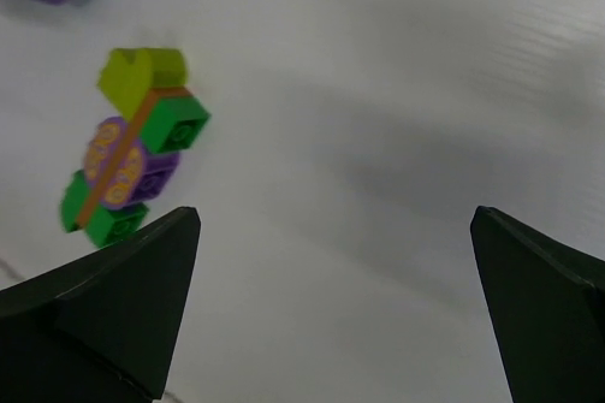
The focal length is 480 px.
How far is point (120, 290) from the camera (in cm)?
9.6
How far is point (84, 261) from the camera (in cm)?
9.9
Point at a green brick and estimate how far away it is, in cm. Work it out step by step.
Position in the image: (175, 123)
Edges: (155, 153), (192, 97)
Size in the image = √((192 − 155)² + (153 − 97)²) = 67 px
Physical size ≈ 4.3 cm
Depth = focal length × physical size / size in the image = 480 × 4.3 / 67 = 30.8 cm
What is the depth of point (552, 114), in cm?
22.0
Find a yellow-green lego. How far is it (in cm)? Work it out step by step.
Position in the image: (132, 71)
Edges: (105, 96), (175, 49)
Size in the image = √((175 − 105)² + (96 − 49)²) = 84 px
Physical size ≈ 5.5 cm
Depth = focal length × physical size / size in the image = 480 × 5.5 / 84 = 31.4 cm
